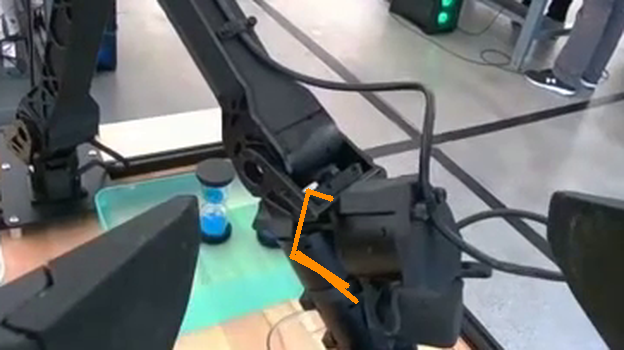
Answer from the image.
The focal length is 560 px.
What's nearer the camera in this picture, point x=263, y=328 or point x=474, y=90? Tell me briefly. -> Between point x=263, y=328 and point x=474, y=90, the one more in the foreground is point x=263, y=328.
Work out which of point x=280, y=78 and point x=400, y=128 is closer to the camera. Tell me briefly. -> Looking at point x=280, y=78 and point x=400, y=128, what sits nearer the lens is point x=280, y=78.
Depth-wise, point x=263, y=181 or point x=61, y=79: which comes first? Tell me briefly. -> Between point x=263, y=181 and point x=61, y=79, the one closer to the camera is point x=263, y=181.
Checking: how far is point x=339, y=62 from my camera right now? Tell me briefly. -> In camera coordinates, point x=339, y=62 has a depth of 122.2 inches.
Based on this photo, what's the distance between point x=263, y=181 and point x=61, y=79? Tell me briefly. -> The real-world distance between point x=263, y=181 and point x=61, y=79 is approximately 12.1 inches.
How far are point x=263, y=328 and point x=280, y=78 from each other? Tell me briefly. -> The real-world distance between point x=263, y=328 and point x=280, y=78 is approximately 12.5 inches.
